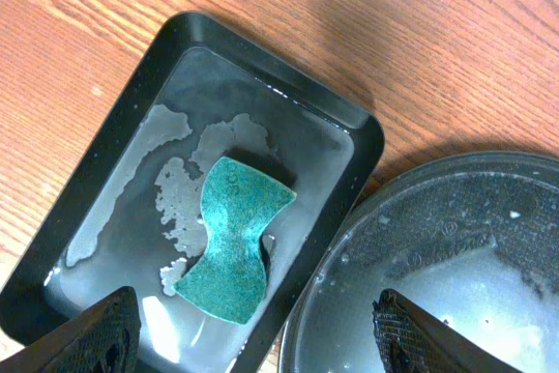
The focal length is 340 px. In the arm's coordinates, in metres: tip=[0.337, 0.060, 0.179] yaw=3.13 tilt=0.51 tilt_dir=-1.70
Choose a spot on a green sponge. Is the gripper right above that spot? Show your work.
Green sponge: at (235, 238)
Spot straight below the gripper: (241, 241)
Gap right in the image ≈ -0.005 m
Gap up in the image ≈ 0.002 m
Image right, in the arm's axes = (cos(yaw), sin(yaw)) = (cos(3.13), sin(3.13)) = (-1.000, 0.012)
Image up, in the arm's axes = (-sin(yaw), cos(yaw)) = (-0.012, -1.000)
Move = gap right · image right + gap up · image up = -0.005 · (-1.000, 0.012) + 0.002 · (-0.012, -1.000) = (0.005, -0.002) m
Goal = tip + move = (0.337, 0.060) + (0.005, -0.002) = (0.342, 0.058) m
Distance to move = √(0.005² + (-0.002)²) = 0.005 m
Lined up (within 0.02 m)? 0.005 < 0.02, so yes
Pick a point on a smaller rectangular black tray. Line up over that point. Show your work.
Smaller rectangular black tray: at (111, 167)
Spot straight below the gripper: (241, 241)
Gap right in the image ≈ -0.108 m
Gap up in the image ≈ 0.058 m
Image right, in the arm's axes = (cos(yaw), sin(yaw)) = (cos(3.13), sin(3.13)) = (-1.000, 0.012)
Image up, in the arm's axes = (-sin(yaw), cos(yaw)) = (-0.012, -1.000)
Move = gap right · image right + gap up · image up = -0.108 · (-1.000, 0.012) + 0.058 · (-0.012, -1.000) = (0.107, -0.059) m
Goal = tip + move = (0.337, 0.060) + (0.107, -0.059) = (0.444, 0.001) m
Distance to move = √(0.107² + (-0.059)²) = 0.122 m
Lined up already (within 0.02 m)? 0.122 ≥ 0.02, so no
